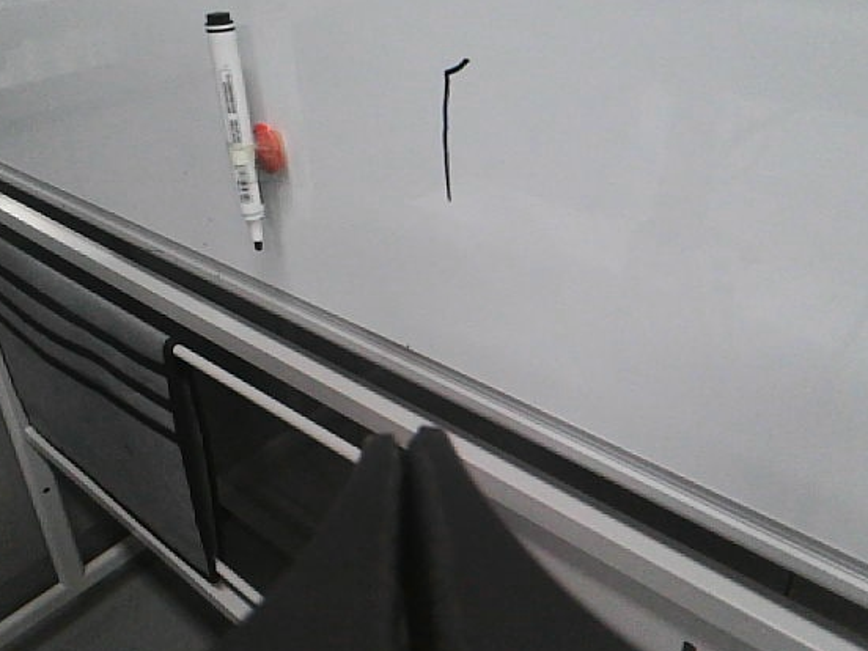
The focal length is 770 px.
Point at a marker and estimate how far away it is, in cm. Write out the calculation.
Location: (220, 27)
Edges: (218, 13), (260, 248)
Span in the image = √((260 - 218)² + (248 - 13)²) = 239 px
Real span ≈ 13.6 cm
Distance from the camera = focal length × real span / span in the image = 770 × 13.6 / 239 = 43.8 cm
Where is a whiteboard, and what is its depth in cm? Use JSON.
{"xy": [661, 260], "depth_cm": 31.0}
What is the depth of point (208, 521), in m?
0.746
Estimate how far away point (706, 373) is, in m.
0.316
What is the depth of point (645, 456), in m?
0.355
